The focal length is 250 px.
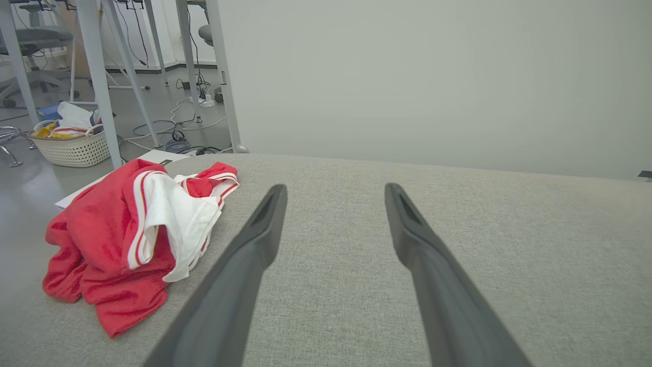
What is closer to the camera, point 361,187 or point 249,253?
point 249,253

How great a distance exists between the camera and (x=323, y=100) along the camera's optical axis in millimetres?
634

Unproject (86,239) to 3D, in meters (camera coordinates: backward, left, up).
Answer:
(-0.214, 0.214, -0.059)

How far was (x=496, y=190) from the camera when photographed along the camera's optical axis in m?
0.38

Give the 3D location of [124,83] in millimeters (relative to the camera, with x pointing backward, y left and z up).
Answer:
(-2145, 1776, 801)

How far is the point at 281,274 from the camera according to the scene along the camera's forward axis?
24.7 centimetres

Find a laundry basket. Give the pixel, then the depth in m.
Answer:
(71, 145), 0.977 m

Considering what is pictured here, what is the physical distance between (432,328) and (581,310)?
28.0 cm

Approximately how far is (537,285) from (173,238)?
341 mm

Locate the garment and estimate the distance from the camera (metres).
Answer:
[128, 244], 0.212 metres

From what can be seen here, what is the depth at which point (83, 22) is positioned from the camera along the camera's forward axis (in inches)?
28.32

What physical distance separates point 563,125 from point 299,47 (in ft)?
2.18

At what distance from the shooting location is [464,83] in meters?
0.56

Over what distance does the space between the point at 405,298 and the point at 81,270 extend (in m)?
0.31

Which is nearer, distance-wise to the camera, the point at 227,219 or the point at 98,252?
the point at 98,252

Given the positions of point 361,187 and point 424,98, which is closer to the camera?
point 361,187

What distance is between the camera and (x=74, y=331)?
200 millimetres

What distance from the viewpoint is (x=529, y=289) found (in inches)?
9.25

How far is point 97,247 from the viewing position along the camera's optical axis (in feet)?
0.70
